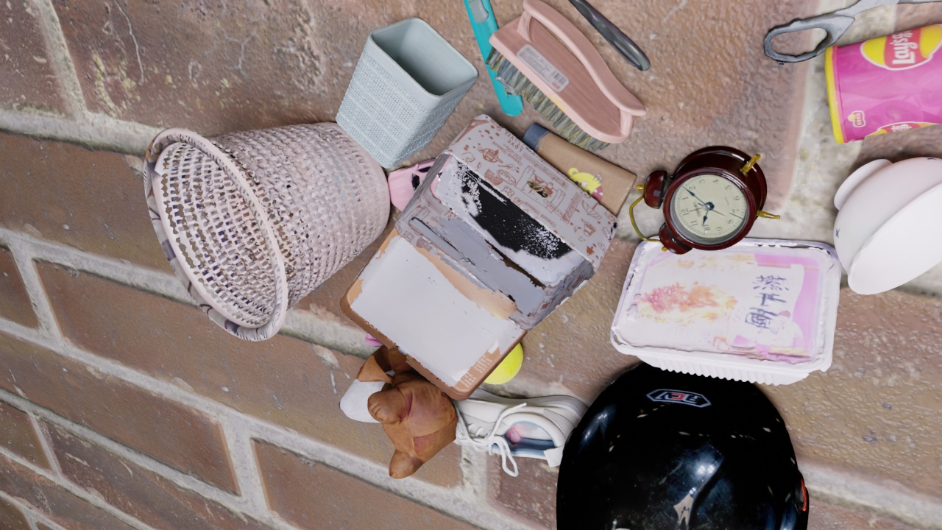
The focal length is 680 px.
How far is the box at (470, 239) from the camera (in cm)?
68.1
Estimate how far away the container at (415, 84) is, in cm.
67.1
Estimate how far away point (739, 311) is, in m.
0.563
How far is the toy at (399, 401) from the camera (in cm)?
81.2
